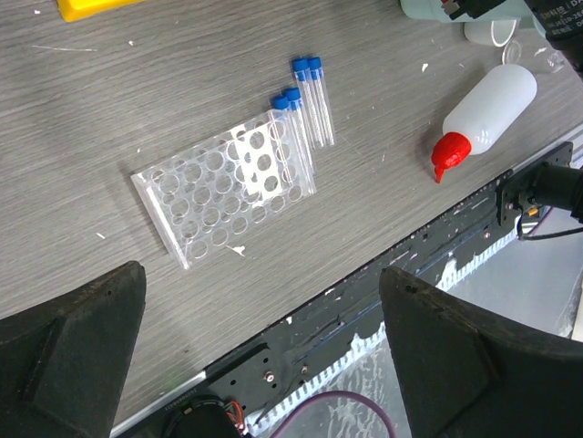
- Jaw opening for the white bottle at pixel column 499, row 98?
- From the image, the width of the white bottle at pixel column 499, row 98 is estimated at 57 millimetres.
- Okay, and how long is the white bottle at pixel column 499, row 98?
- Judging from the image, the white bottle at pixel column 499, row 98 is about 153 millimetres long.
